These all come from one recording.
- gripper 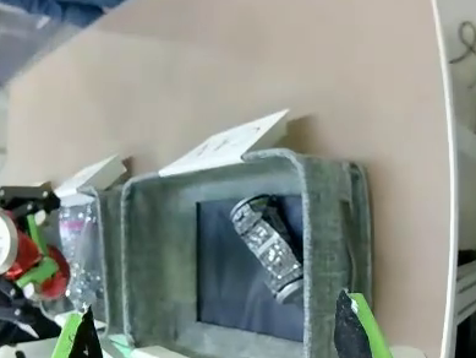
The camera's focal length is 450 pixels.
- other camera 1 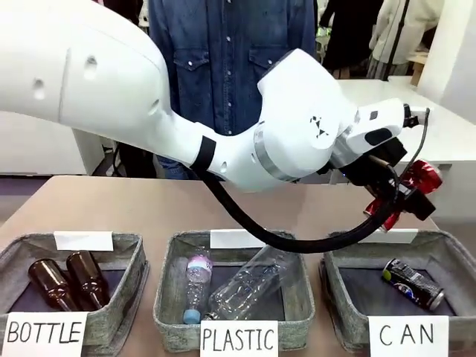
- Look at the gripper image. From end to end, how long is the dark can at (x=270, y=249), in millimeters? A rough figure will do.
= 116
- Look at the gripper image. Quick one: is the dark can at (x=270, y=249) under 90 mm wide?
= yes
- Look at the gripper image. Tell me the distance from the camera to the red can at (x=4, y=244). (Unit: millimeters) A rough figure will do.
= 343
